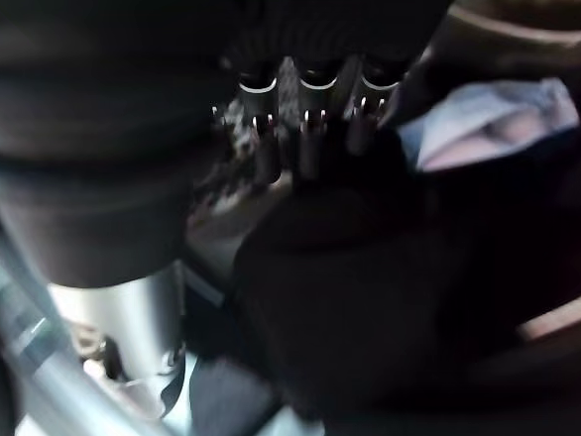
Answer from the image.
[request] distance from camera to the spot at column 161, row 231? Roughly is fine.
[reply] about 7 centimetres
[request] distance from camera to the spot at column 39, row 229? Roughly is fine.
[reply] about 6 centimetres
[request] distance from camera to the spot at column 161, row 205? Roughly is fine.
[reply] about 7 centimetres
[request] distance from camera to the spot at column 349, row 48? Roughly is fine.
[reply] about 7 centimetres
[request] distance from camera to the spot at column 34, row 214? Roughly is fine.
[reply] about 6 centimetres
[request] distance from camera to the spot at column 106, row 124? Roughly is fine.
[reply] about 5 centimetres
